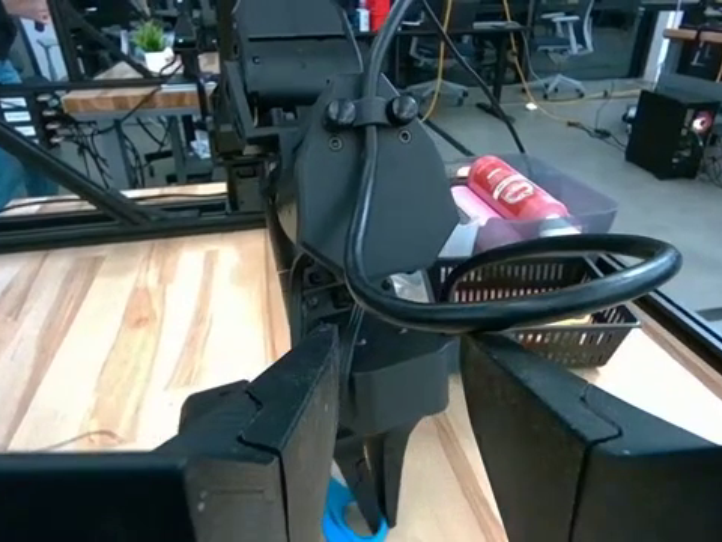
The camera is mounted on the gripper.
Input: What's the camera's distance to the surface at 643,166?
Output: 3.374 m
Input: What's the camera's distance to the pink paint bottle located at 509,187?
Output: 0.532 m
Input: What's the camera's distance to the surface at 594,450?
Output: 0.060 m
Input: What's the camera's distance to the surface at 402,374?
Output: 0.216 m
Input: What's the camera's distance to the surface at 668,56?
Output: 3.447 m
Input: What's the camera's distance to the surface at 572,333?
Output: 0.376 m
